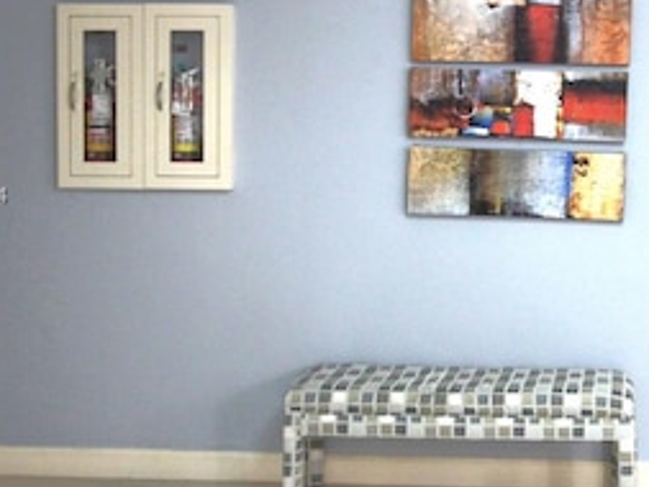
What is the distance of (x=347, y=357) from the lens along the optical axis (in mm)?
5098

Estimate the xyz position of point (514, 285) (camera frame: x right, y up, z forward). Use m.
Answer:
(0.84, -0.19, 4.92)

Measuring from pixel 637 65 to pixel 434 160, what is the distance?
985 mm

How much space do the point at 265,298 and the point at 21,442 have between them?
1322 mm

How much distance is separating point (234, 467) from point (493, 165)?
1.81 metres

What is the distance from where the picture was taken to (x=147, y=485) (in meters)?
5.24

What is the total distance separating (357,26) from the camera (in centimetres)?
498

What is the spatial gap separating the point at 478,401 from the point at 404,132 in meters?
1.26

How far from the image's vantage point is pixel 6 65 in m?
5.37

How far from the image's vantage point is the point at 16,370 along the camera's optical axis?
214 inches

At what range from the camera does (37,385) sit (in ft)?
17.8

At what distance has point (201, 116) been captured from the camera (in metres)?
5.14

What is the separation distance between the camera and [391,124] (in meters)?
4.99

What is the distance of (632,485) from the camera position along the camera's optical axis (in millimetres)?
4371

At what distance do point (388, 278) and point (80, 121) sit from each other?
5.10 feet

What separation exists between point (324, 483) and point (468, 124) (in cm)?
173

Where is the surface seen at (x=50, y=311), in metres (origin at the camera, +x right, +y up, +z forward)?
(-1.23, -0.30, 5.39)

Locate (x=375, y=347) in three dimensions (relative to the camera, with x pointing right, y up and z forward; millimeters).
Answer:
(236, -466, 5084)
